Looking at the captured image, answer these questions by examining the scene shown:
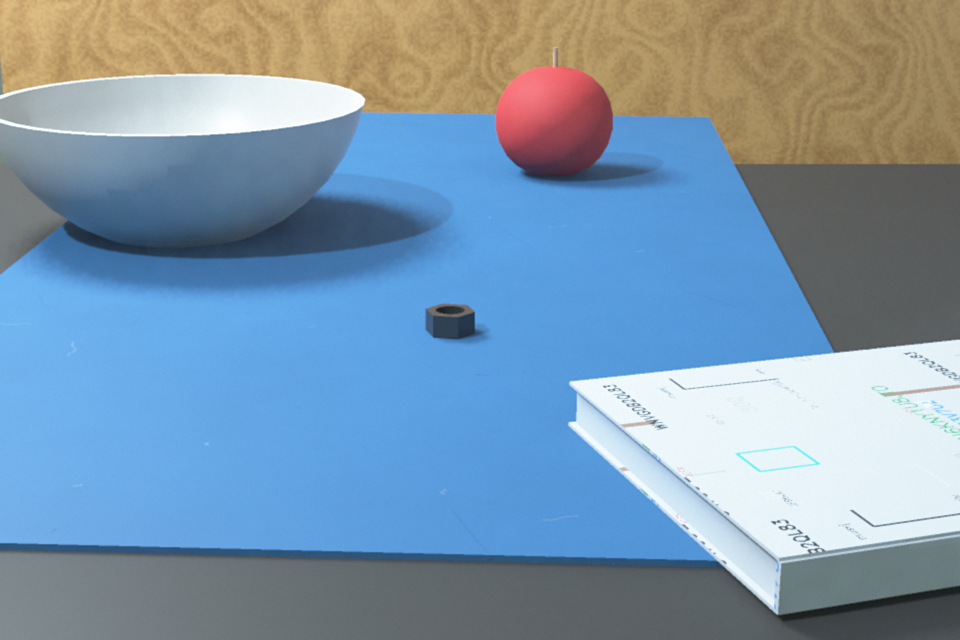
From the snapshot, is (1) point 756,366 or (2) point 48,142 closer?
(1) point 756,366

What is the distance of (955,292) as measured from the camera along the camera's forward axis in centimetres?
65.5

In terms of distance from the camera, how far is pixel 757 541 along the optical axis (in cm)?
38.7

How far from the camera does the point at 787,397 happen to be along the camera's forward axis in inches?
19.05

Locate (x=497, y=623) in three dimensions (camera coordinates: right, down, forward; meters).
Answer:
(0.004, 0.071, 0.380)

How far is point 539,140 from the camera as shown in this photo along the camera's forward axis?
2.715 ft

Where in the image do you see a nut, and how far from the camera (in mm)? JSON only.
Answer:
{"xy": [450, 321], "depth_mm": 582}

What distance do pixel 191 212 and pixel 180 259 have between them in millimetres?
24

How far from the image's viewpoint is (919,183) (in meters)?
0.856

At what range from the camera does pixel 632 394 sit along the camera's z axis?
0.486 metres

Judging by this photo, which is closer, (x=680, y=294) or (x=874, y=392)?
(x=874, y=392)

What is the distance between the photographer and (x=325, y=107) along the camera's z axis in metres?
0.776

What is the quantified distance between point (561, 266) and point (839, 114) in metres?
0.642

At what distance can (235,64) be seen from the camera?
1.234 meters

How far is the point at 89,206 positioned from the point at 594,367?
0.804 feet

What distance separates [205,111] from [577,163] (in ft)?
0.627

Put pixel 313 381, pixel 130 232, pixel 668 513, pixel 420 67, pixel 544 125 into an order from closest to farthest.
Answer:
pixel 668 513
pixel 313 381
pixel 130 232
pixel 544 125
pixel 420 67

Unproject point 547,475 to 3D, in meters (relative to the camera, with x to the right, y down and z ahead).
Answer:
(0.019, 0.044, 0.462)
